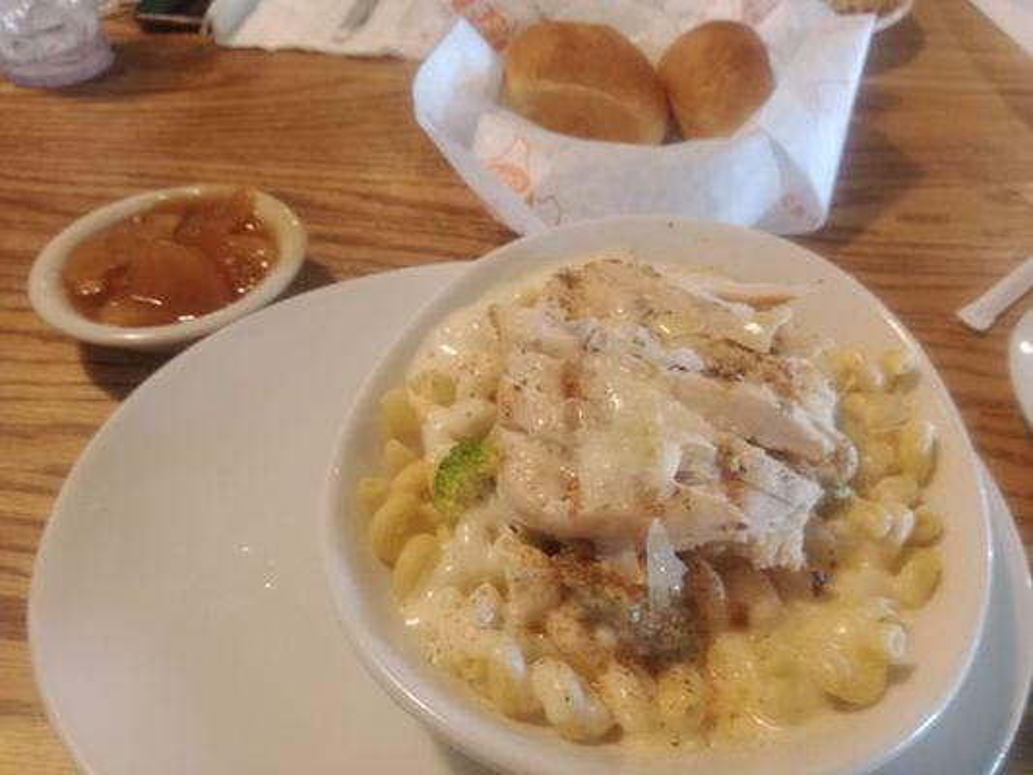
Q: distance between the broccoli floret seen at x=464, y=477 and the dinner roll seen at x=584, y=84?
0.270 metres
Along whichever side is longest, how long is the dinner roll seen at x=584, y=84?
0.073 metres
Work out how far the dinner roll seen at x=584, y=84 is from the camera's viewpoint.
0.673 metres
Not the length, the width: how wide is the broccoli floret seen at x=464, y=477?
0.016 metres
